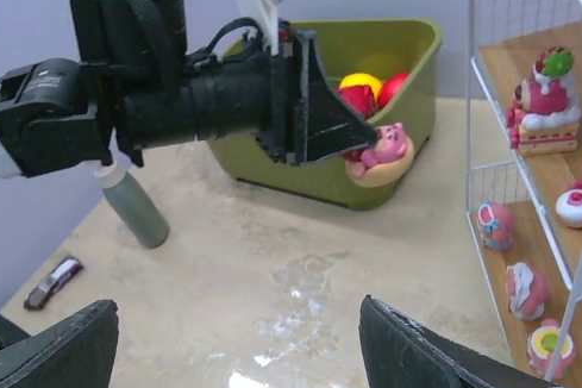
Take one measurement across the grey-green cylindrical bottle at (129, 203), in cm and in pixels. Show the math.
Actual span ≈ 5.9 cm
Endpoints: (116, 214), (145, 192)
Apparent span = √((145 - 116)² + (214 - 192)²) = 36 px
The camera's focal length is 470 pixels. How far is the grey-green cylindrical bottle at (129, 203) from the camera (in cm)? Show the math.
Distance = focal length · actual span / apparent span = 470 · 5.9 / 36 = 77.0 cm
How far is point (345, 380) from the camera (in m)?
0.558
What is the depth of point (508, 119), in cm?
36.5
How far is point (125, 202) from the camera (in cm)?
76.7
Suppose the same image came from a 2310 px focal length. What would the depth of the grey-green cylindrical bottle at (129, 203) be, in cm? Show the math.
Distance = focal length · actual span / apparent span = 2310 · 5.9 / 36 = 378.6 cm
